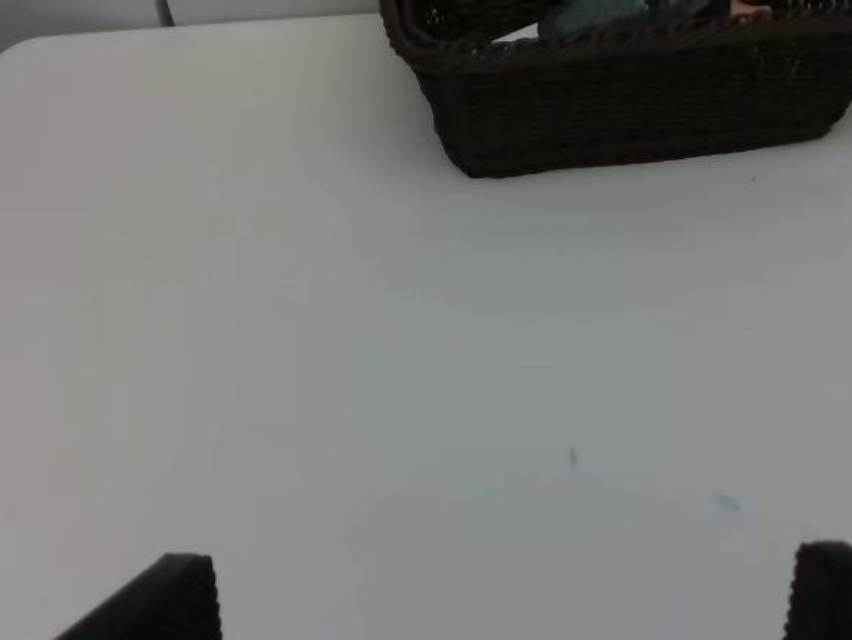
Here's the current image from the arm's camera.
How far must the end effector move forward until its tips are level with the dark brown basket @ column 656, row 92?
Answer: Approximately 36.2 centimetres.
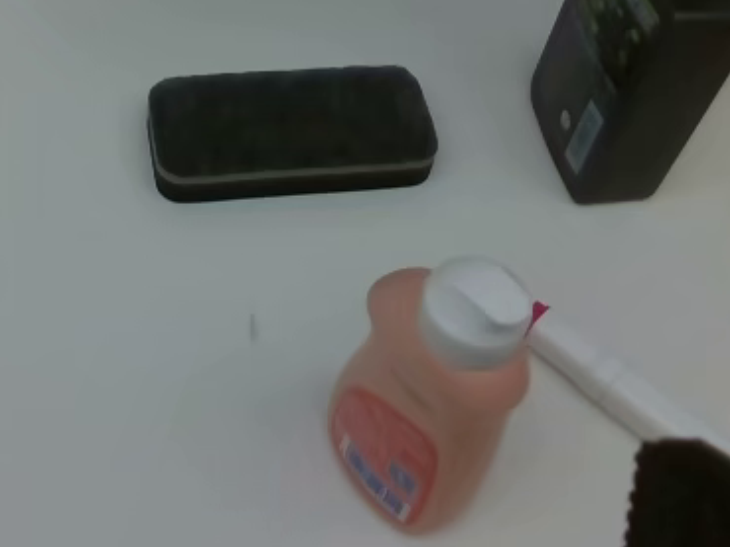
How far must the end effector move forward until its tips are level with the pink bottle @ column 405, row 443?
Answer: Approximately 17.8 centimetres.
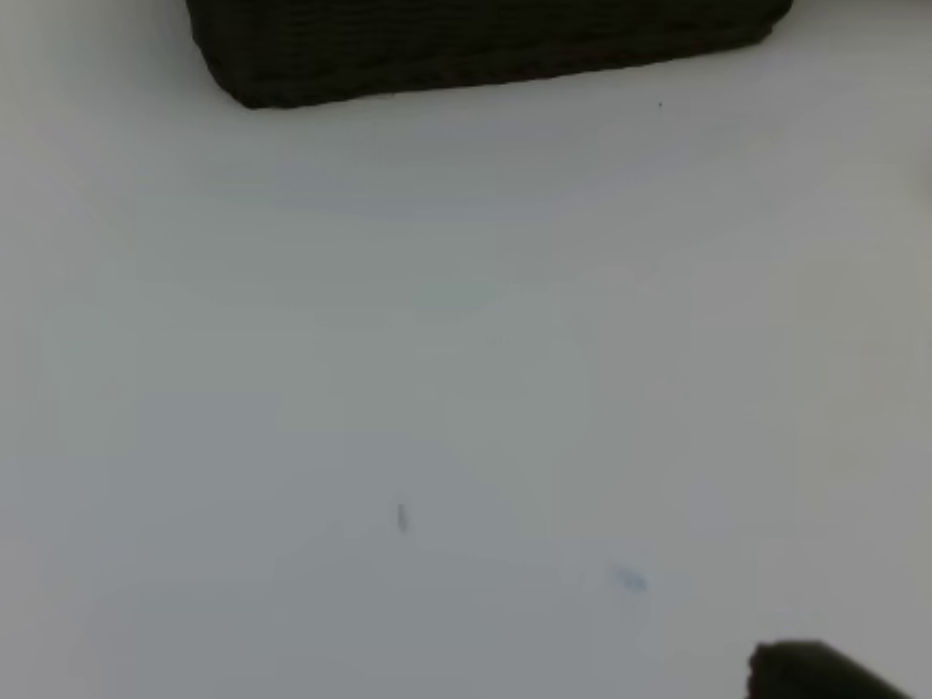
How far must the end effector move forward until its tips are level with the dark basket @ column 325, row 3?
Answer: Approximately 35.9 centimetres.
